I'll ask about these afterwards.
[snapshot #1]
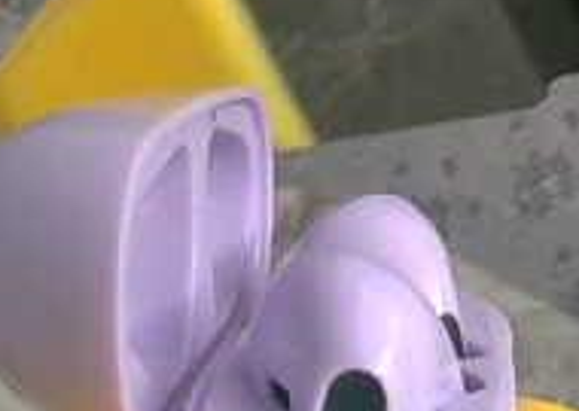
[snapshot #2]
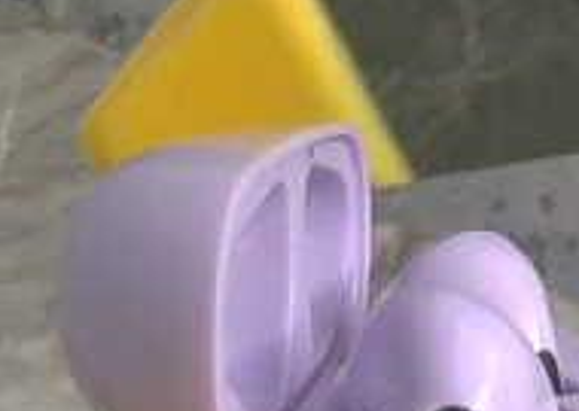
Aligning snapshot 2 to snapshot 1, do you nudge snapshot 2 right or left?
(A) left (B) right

(A)

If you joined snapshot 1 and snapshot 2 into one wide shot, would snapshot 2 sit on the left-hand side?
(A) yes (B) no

(A)

